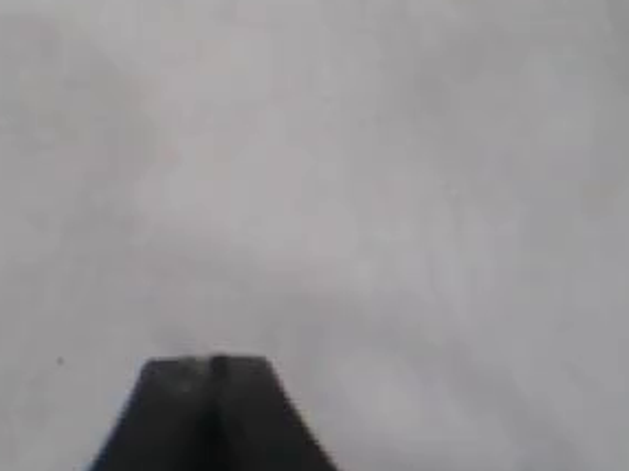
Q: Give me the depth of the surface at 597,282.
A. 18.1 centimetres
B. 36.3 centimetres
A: A.
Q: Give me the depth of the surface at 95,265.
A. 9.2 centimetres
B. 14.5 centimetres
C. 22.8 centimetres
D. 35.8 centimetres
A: B.
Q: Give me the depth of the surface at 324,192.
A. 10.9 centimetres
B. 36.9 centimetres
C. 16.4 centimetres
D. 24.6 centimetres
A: C.
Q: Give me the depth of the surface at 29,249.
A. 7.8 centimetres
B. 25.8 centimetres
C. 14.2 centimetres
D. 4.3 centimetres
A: C.
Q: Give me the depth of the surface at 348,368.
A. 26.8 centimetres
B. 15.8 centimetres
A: B.
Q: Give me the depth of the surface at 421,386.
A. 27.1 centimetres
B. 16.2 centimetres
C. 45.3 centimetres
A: B.
